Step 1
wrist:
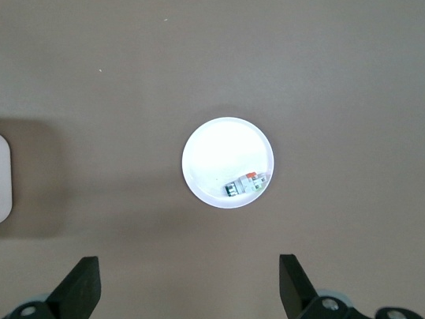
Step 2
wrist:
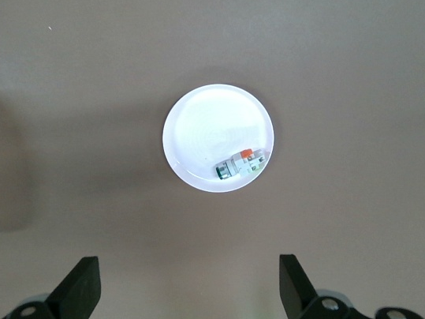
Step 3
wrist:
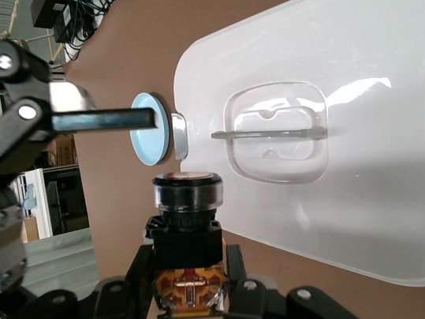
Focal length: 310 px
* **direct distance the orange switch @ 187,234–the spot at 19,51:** 0.119 m
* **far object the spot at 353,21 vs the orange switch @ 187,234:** The spot at 353,21
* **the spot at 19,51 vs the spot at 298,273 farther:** The spot at 298,273
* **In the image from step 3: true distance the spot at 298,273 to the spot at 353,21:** 0.387 m
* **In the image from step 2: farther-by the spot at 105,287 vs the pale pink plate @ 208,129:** 0.106 m
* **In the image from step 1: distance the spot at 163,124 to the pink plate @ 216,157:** 0.128 m
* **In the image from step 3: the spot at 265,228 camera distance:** 0.327 m
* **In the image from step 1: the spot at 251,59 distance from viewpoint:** 0.608 m
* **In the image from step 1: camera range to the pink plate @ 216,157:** 0.626 m
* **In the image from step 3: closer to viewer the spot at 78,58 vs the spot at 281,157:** The spot at 281,157
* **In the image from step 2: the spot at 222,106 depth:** 0.500 m
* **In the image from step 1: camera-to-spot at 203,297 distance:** 0.669 m
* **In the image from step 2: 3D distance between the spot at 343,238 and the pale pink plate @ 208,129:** 0.332 m
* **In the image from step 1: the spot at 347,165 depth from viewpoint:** 0.632 m
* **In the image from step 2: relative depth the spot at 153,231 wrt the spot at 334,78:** 0.085 m
